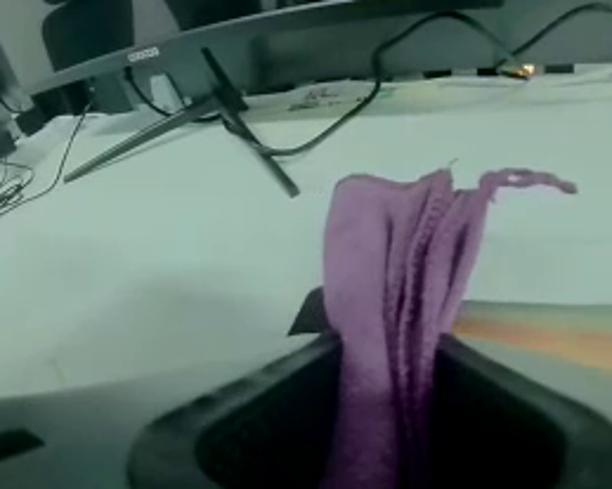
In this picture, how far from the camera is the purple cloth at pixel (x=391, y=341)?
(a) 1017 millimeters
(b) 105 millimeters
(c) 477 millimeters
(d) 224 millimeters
b

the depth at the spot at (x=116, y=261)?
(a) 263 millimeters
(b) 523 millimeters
a

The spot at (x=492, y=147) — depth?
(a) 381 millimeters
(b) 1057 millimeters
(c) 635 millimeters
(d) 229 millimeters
d

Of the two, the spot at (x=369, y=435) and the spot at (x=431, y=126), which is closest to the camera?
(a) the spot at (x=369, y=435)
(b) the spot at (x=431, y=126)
a

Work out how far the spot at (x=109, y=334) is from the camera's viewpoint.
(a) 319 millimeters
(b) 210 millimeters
b

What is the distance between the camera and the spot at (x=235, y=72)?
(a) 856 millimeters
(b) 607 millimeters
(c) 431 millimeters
c

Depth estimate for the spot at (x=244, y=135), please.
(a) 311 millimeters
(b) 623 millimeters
a

